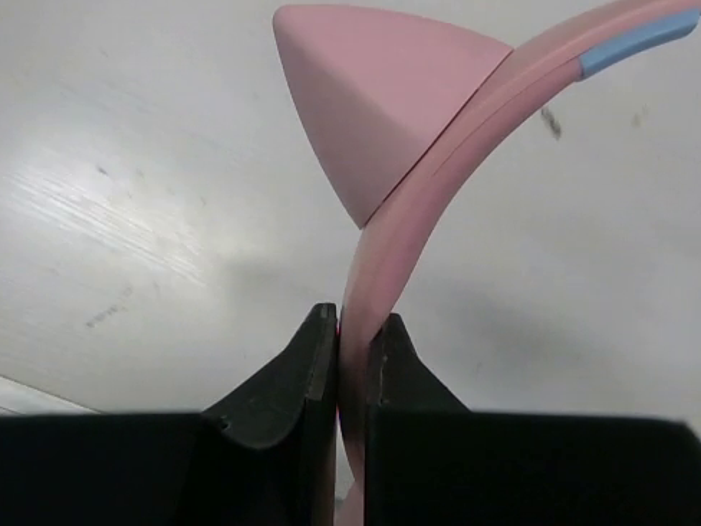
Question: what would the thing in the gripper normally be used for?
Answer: Looks like a headband, so worn on the head.

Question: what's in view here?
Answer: A pink curved band with a pointed piece and a blue section, held in dark gripper jaws over a scuffed whitish surface.

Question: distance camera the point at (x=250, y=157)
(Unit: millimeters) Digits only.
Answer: 458

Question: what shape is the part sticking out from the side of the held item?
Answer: Roughly triangular, with rounded corners.

